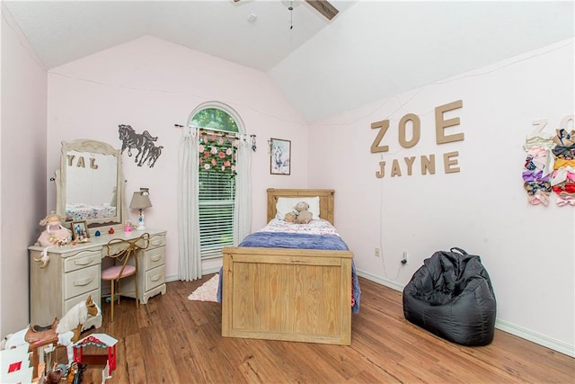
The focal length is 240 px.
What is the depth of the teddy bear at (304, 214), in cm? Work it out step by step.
Opposite edges: (303, 201), (303, 224)
Real size ≈ 30.5 cm
Size in pixels = 224 - 201 = 23 px
Distance from the camera = focal length · real size / size in pixels = 240 · 30.5 / 23 = 318.3 cm
